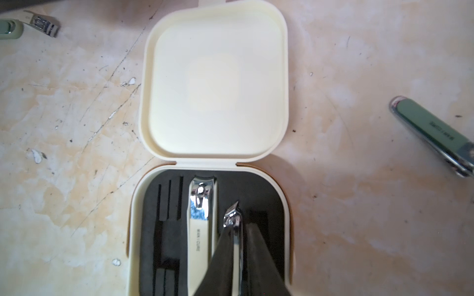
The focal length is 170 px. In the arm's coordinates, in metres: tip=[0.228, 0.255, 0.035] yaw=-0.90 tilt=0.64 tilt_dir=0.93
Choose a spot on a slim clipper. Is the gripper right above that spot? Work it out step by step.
Slim clipper: pixel (233, 225)
Going straight down, the gripper lands at: (242, 232)
Offset right in the image ≈ -0.005 m
Offset up in the image ≈ 0.004 m
Image right, in the arm's axes = (cos(yaw), sin(yaw)) = (cos(-0.90), sin(-0.90)) = (0.622, -0.783)
Image up, in the arm's axes = (-sin(yaw), cos(yaw)) = (0.783, 0.622)
Move = offset right * image right + offset up * image up = -0.005 * (0.622, -0.783) + 0.004 * (0.783, 0.622) = (0.000, 0.006) m
New position = tip + move = (0.228, 0.255) + (0.000, 0.006) = (0.228, 0.261) m
Distance to move = sqrt(0.000^2 + 0.006^2) = 0.006 m
Lined up (within 0.02 m)? 0.006 < 0.02, so yes
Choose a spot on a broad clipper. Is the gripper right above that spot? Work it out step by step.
Broad clipper: pixel (201, 218)
Going straight down, the gripper lands at: (242, 232)
Offset right in the image ≈ -0.025 m
Offset up in the image ≈ 0.008 m
Image right, in the arm's axes = (cos(yaw), sin(yaw)) = (cos(-0.90), sin(-0.90)) = (0.622, -0.783)
Image up, in the arm's axes = (-sin(yaw), cos(yaw)) = (0.783, 0.622)
Move = offset right * image right + offset up * image up = -0.025 * (0.622, -0.783) + 0.008 * (0.783, 0.622) = (-0.009, 0.025) m
New position = tip + move = (0.228, 0.255) + (-0.009, 0.025) = (0.219, 0.280) m
Distance to move = sqrt((-0.009)^2 + 0.025^2) = 0.027 m
Lined up (within 0.02 m)? 0.027 >= 0.02, so no
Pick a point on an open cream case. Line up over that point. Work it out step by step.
Open cream case: pixel (215, 81)
Going straight down, the gripper lands at: (242, 232)
Offset right in the image ≈ -0.022 m
Offset up in the image ≈ 0.104 m
Image right, in the arm's axes = (cos(yaw), sin(yaw)) = (cos(-0.90), sin(-0.90)) = (0.622, -0.783)
Image up, in the arm's axes = (-sin(yaw), cos(yaw)) = (0.783, 0.622)
Move = offset right * image right + offset up * image up = -0.022 * (0.622, -0.783) + 0.104 * (0.783, 0.622) = (0.068, 0.082) m
New position = tip + move = (0.228, 0.255) + (0.068, 0.082) = (0.296, 0.337) m
Distance to move = sqrt(0.068^2 + 0.082^2) = 0.107 m
Lined up to begin with (within 0.02 m)? 0.107 >= 0.02, so no
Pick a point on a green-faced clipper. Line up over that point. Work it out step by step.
Green-faced clipper: pixel (433, 136)
Going straight down, the gripper lands at: (242, 232)
Offset right in the image ≈ 0.117 m
Offset up in the image ≈ 0.057 m
Image right, in the arm's axes = (cos(yaw), sin(yaw)) = (cos(-0.90), sin(-0.90)) = (0.622, -0.783)
Image up, in the arm's axes = (-sin(yaw), cos(yaw)) = (0.783, 0.622)
Move = offset right * image right + offset up * image up = 0.117 * (0.622, -0.783) + 0.057 * (0.783, 0.622) = (0.117, -0.056) m
New position = tip + move = (0.228, 0.255) + (0.117, -0.056) = (0.345, 0.199) m
Distance to move = sqrt(0.117^2 + (-0.056)^2) = 0.130 m
Lined up to begin with (within 0.02 m)? 0.130 >= 0.02, so no
